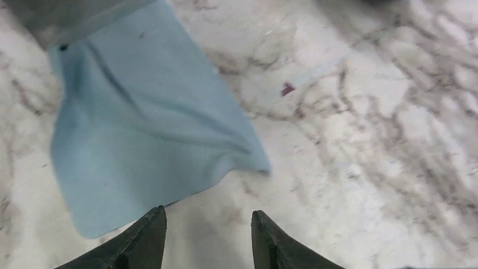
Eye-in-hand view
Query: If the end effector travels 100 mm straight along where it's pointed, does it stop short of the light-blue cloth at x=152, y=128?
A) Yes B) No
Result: B
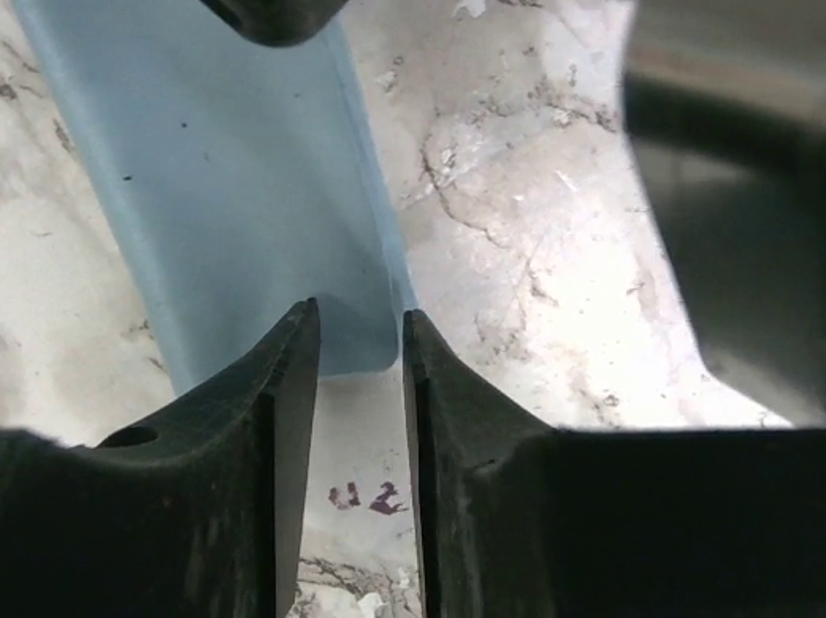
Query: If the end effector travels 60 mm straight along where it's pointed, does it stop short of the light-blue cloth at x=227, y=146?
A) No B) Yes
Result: A
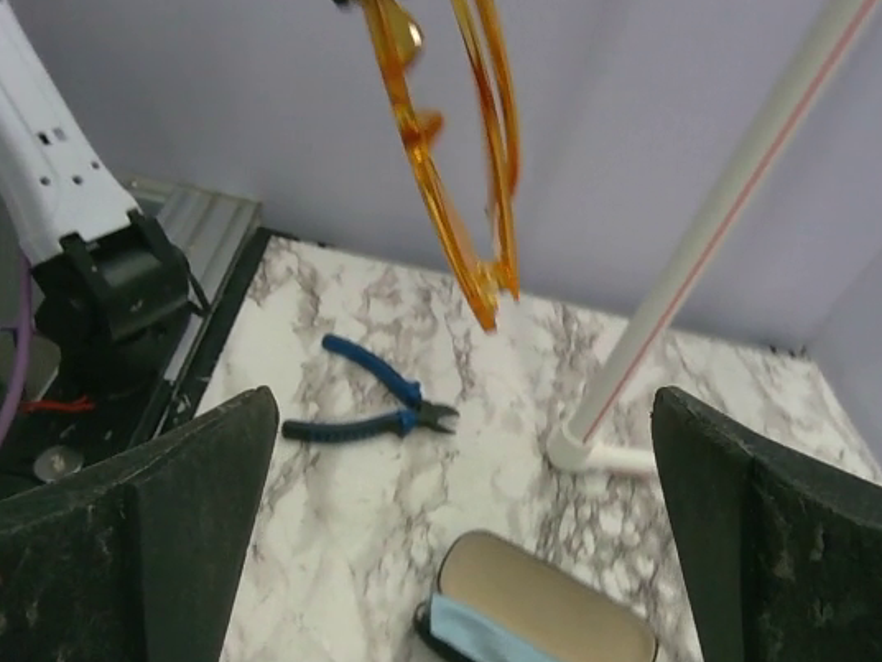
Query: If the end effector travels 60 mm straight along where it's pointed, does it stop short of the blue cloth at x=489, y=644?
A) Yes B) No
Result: B
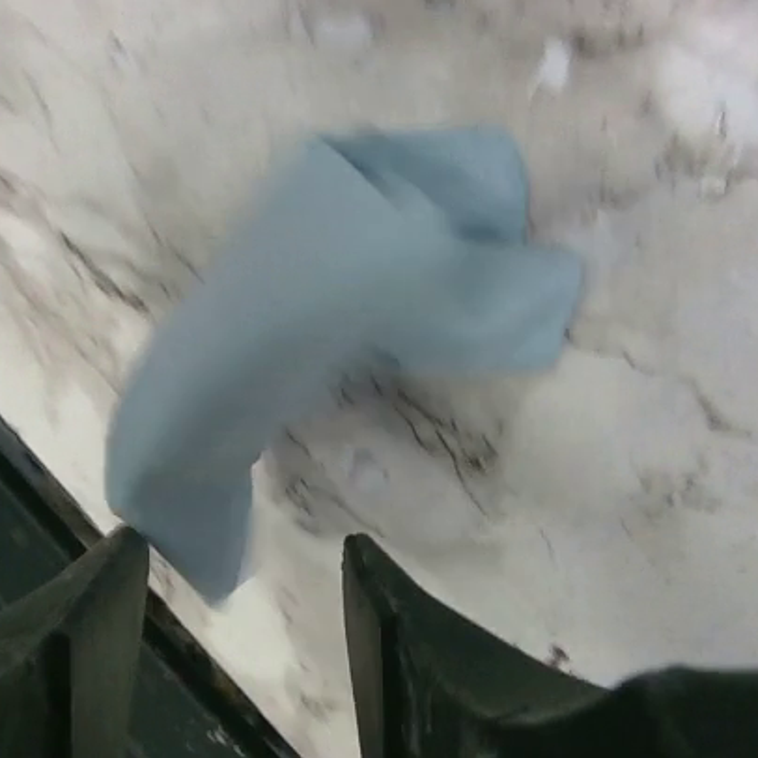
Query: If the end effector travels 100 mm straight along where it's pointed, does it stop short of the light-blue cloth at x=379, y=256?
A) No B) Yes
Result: A
